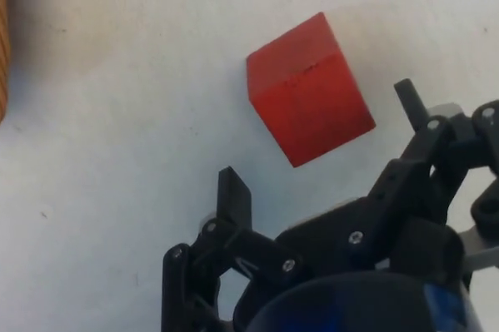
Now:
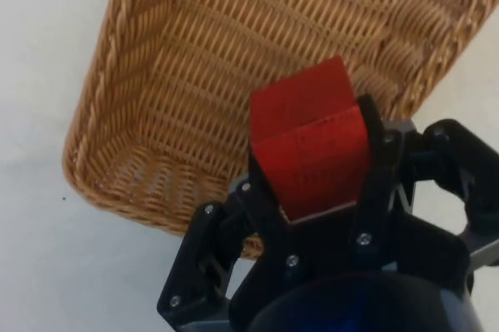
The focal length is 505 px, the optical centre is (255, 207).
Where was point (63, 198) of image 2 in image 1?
out of view
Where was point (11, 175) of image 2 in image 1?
out of view
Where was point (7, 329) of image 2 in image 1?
out of view
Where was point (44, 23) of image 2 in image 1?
out of view
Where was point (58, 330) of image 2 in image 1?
out of view
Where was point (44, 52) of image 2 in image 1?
out of view
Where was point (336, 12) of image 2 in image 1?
out of view
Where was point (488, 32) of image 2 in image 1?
out of view
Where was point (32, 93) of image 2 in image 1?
out of view
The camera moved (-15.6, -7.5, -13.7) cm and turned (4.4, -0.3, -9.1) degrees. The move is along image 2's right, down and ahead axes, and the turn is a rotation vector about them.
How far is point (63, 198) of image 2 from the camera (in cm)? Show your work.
In image 1: out of view, so can't triangulate
Depth by eye ≈ 43.5 cm
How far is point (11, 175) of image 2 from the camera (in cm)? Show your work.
In image 1: out of view, so can't triangulate
Depth by eye ≈ 42.4 cm
